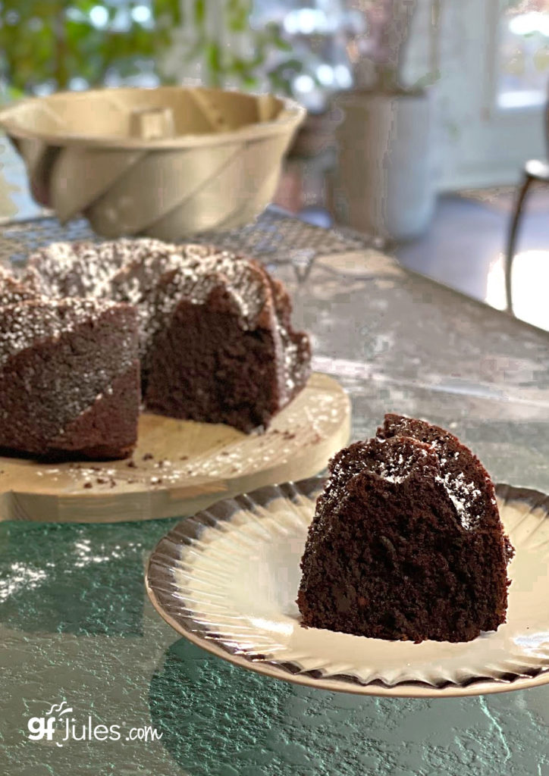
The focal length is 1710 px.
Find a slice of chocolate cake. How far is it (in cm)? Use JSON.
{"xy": [406, 541], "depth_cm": 72.8}
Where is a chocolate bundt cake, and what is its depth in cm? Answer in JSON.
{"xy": [192, 325], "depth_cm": 98.2}
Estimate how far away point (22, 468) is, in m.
0.89
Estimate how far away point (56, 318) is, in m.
0.90
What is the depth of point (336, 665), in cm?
68.8
